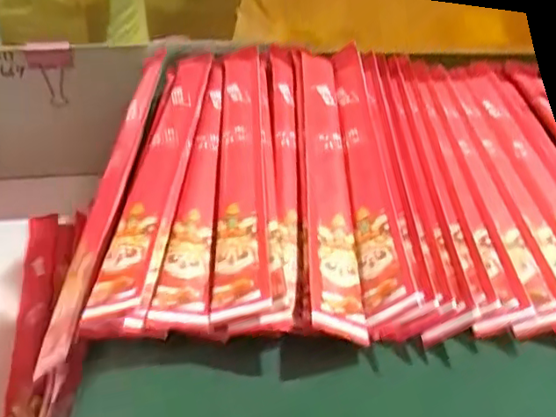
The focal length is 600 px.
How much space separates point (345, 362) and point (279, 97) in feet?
0.69

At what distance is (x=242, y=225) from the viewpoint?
12.74 inches

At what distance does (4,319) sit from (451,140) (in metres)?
0.38

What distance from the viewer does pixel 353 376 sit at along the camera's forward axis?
0.903 feet

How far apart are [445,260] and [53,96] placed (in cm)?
47.9

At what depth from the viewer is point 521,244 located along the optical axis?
33.2 cm

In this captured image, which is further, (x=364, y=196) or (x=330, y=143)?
(x=330, y=143)

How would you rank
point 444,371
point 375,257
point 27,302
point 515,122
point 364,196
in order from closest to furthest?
point 444,371
point 375,257
point 364,196
point 515,122
point 27,302

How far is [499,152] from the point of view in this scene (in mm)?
406

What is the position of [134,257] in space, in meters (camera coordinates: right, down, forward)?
(-0.072, 0.025, 0.302)

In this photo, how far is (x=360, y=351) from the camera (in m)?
0.28

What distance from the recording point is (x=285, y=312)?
27.9 centimetres

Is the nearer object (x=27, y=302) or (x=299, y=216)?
(x=299, y=216)

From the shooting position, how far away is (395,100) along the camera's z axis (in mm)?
435

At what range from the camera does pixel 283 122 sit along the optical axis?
0.40 m

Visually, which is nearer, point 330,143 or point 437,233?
point 437,233

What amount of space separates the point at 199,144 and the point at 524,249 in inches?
8.08

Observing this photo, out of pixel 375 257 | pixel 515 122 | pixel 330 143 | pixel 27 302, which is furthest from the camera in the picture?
pixel 27 302

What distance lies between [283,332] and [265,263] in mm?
35

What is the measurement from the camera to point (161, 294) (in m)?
0.29

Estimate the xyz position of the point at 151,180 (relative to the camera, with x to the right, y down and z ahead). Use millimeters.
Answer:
(-73, -16, 348)

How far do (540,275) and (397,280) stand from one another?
3.23 inches

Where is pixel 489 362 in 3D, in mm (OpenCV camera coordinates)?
(99, 72, 282)
